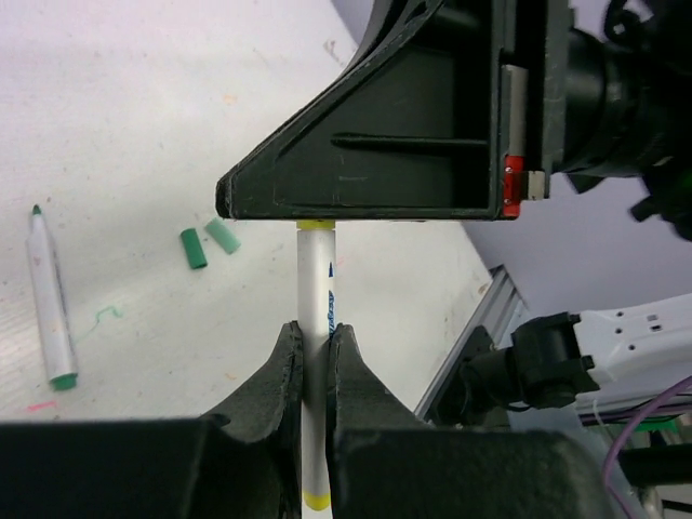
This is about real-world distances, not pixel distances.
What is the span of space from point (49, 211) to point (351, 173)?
0.765 feet

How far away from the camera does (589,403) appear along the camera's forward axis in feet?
2.378

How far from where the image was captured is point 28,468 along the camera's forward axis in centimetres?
3.1

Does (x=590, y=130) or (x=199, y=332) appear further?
(x=199, y=332)

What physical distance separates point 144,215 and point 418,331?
325 mm

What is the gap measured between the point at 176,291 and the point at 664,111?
30.0 cm

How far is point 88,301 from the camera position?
0.258 m

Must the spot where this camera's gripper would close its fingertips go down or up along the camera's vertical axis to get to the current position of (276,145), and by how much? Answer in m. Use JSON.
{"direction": "up", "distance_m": 0.057}

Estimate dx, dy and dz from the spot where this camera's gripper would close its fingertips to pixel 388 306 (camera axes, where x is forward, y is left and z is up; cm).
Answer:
(33.2, -4.9, -2.5)

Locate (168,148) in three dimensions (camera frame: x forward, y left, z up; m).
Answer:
(0.345, 0.152, 0.094)

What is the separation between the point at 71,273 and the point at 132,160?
0.103 metres

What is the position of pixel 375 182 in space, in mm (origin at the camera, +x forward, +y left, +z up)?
(130, -7, 25)

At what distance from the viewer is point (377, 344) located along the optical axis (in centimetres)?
44.1

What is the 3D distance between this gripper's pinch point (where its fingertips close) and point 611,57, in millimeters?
150

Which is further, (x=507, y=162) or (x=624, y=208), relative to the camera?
(x=624, y=208)

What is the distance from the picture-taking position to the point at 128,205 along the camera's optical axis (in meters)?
0.301

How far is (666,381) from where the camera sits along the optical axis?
64.8 cm

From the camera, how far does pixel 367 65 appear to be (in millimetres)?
123

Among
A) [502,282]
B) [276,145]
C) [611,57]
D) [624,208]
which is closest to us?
[276,145]

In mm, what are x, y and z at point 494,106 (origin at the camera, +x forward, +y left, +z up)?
(129, -43, 48)

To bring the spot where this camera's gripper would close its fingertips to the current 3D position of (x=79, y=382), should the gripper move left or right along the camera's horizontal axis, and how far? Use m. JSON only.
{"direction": "left", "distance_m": 0.148}

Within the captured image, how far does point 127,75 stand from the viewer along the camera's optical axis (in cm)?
34.3

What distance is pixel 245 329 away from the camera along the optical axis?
0.333m

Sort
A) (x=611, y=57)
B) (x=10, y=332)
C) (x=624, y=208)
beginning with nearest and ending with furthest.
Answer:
(x=611, y=57), (x=10, y=332), (x=624, y=208)

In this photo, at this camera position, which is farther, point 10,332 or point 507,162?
point 10,332

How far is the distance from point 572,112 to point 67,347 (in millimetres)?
272

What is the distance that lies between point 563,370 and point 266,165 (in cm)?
39.6
